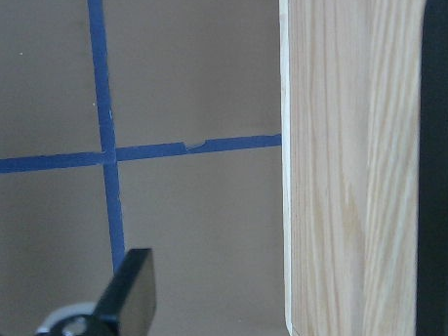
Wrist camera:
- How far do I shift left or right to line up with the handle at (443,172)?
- From here, 1.5 in to the right.
